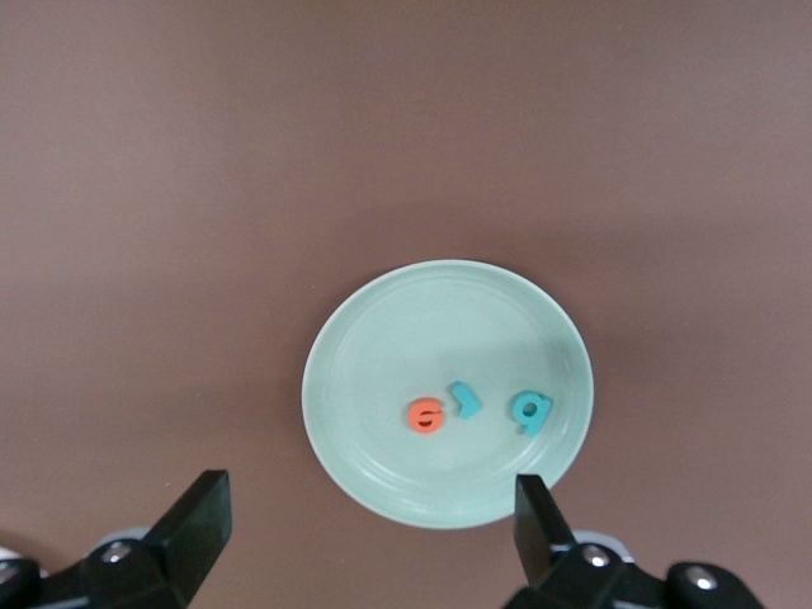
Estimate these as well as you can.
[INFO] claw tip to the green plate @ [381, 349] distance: 19.2 cm
